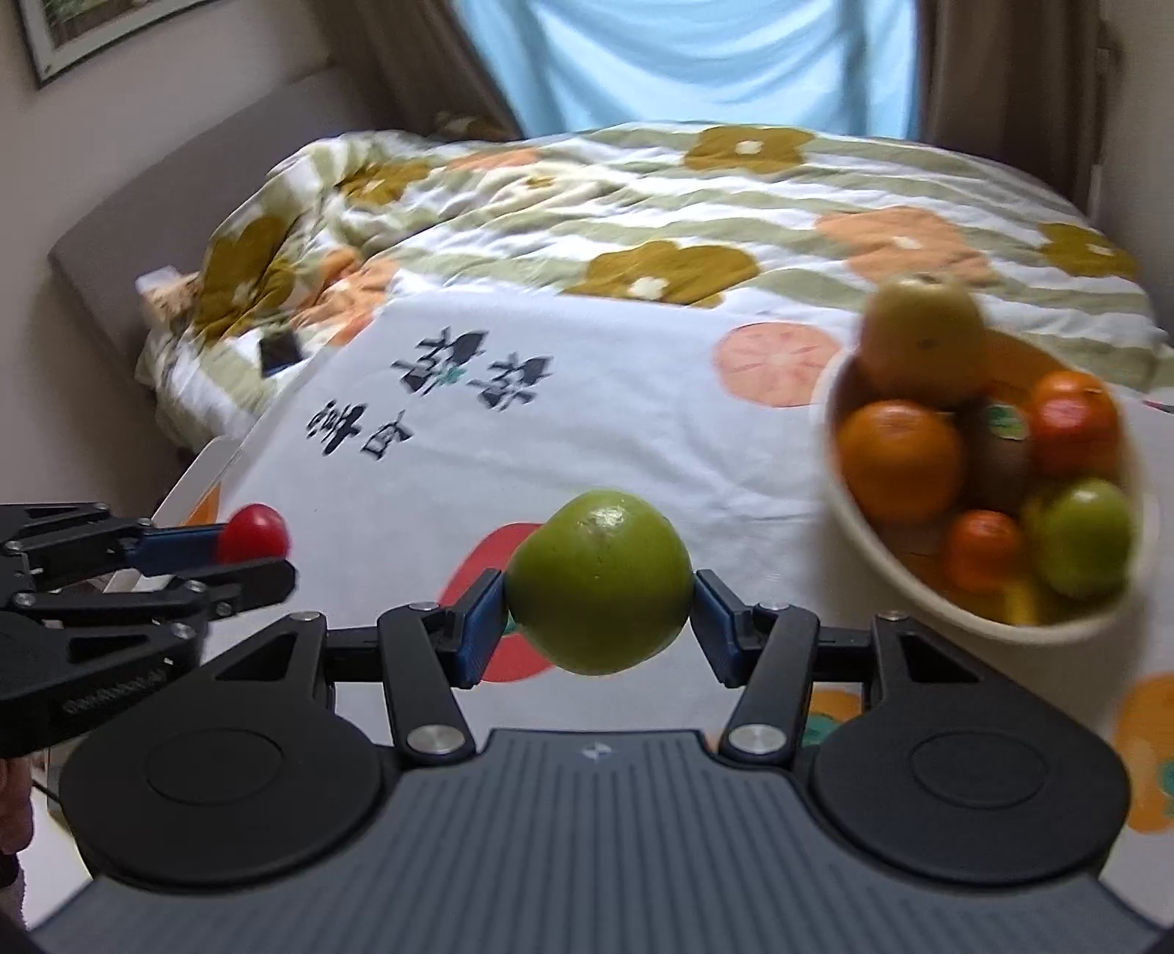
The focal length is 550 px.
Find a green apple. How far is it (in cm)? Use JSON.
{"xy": [599, 588], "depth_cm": 11.9}
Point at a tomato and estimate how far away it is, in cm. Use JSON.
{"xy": [254, 533], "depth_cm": 16.9}
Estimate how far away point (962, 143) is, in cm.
97.6
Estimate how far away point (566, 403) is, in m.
0.33
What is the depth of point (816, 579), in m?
0.23
